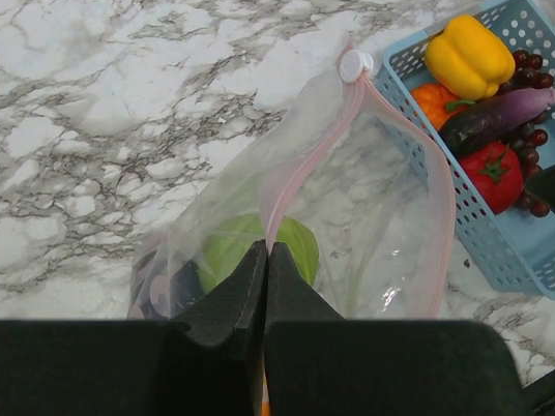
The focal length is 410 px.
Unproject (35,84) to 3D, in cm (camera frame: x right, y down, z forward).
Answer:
(-26.9, -13.8, 45.2)

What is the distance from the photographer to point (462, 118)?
0.390 m

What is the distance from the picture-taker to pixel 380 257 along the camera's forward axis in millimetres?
444

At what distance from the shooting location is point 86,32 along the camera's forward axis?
47.4 cm

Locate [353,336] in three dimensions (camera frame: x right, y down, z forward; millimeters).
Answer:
(6, 10, 32)

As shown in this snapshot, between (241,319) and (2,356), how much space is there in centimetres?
5.0

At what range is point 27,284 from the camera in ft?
1.315

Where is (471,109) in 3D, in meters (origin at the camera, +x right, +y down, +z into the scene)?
(0.194, -0.099, 0.395)

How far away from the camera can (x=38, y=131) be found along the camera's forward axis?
43.9 centimetres

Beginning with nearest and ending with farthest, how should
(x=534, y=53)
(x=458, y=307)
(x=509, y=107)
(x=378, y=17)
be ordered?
(x=509, y=107)
(x=458, y=307)
(x=534, y=53)
(x=378, y=17)

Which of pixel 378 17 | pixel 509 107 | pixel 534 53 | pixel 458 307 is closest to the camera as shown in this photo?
pixel 509 107

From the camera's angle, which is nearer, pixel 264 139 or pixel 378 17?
pixel 264 139

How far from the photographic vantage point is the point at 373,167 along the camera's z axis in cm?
46.8

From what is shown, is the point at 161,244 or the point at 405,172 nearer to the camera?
the point at 161,244

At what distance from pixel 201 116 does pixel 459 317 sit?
0.362 m

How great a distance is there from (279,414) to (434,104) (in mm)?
457

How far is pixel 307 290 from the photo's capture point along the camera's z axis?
9.7 centimetres

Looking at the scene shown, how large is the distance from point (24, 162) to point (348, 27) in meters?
0.411

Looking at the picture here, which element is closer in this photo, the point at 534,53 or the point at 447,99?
the point at 447,99

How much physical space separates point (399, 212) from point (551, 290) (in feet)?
0.536

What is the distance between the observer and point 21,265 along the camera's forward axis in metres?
0.404

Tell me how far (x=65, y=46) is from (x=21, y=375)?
530mm

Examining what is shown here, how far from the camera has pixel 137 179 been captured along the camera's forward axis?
437 millimetres
